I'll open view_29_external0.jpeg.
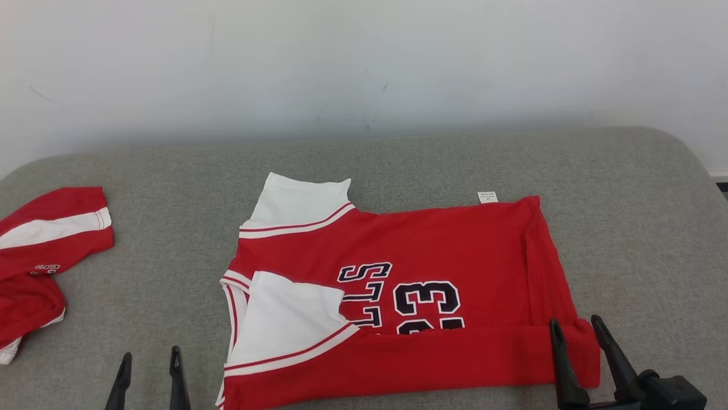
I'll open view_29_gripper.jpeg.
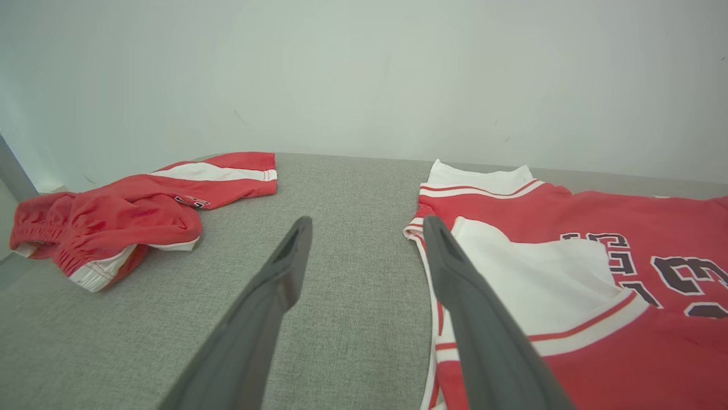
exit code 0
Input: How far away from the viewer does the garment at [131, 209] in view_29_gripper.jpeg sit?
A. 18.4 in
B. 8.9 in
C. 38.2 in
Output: B
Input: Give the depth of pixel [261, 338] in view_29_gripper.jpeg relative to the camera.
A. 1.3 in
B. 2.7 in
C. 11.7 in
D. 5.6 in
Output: B
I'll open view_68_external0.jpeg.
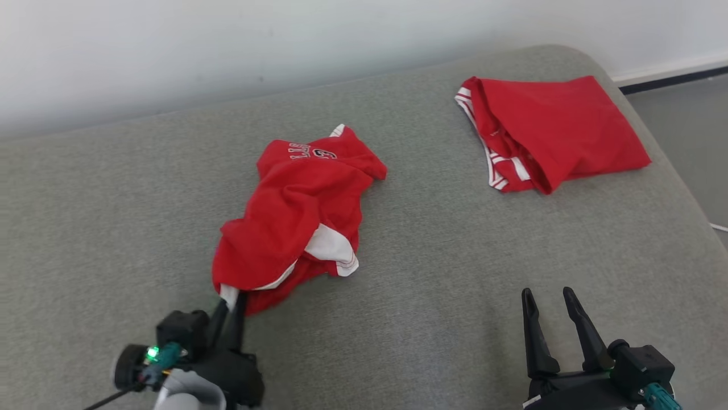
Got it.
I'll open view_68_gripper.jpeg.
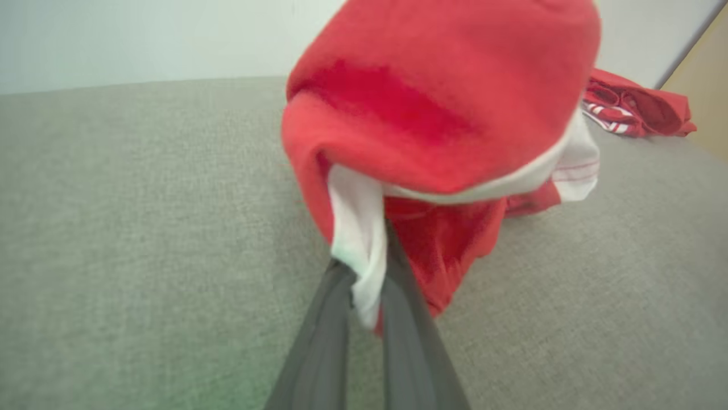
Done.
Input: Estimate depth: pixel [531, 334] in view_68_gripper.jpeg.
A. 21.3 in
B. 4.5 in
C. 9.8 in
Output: B
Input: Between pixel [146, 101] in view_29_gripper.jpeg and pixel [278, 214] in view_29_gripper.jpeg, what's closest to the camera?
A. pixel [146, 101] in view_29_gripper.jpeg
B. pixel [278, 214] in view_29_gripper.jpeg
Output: B
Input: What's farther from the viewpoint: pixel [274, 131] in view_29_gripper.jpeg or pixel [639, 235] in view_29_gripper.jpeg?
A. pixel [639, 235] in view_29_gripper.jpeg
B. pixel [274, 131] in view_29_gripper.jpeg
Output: B
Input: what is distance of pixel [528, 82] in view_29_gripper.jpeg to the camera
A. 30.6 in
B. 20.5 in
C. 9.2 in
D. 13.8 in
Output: B
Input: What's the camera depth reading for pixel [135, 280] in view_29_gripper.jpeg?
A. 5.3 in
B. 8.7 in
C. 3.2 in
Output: B
